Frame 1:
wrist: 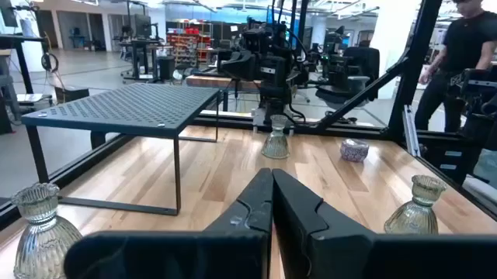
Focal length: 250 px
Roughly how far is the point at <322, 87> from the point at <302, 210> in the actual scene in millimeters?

Somewhere around 2101 millimetres.

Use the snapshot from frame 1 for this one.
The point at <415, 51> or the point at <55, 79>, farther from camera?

The point at <55, 79> is further.

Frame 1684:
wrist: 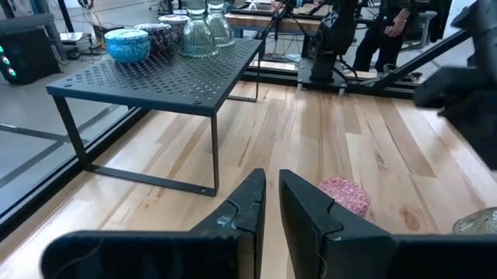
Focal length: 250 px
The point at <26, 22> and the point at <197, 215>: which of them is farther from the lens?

I'd go with the point at <26, 22>.

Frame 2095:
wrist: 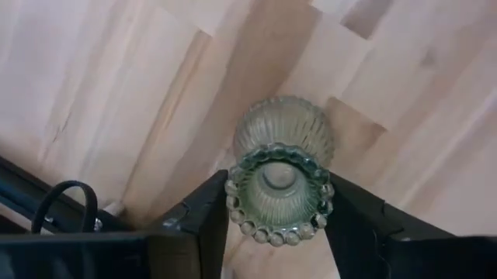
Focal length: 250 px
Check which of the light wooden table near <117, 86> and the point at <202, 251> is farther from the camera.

It's the light wooden table near <117, 86>.

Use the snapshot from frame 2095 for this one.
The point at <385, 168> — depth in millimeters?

Maybe 170 millimetres.

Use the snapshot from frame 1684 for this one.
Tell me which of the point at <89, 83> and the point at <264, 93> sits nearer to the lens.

Going with the point at <89, 83>.

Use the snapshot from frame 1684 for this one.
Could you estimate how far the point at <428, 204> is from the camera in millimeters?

It's roughly 347 millimetres from the lens.

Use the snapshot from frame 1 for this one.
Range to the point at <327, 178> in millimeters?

Roughly 507 millimetres from the viewpoint.

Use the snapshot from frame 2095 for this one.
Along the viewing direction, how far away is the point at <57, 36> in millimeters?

181 millimetres.

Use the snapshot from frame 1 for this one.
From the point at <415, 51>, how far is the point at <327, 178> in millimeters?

Roughly 445 millimetres.

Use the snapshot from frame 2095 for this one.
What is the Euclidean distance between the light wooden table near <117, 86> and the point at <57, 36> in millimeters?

~56 millimetres

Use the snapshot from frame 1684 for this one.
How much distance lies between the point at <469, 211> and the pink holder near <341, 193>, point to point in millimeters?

Straight line: 193 millimetres.

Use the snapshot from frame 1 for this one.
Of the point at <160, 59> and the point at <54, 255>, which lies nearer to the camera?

Looks like the point at <54, 255>.

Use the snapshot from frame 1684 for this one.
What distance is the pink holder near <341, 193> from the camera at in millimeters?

Roughly 304 millimetres from the viewpoint.

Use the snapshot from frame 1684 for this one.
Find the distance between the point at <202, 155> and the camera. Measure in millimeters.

Close to 418 millimetres.

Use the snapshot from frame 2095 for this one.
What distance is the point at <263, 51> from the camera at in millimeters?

Roughly 164 millimetres.

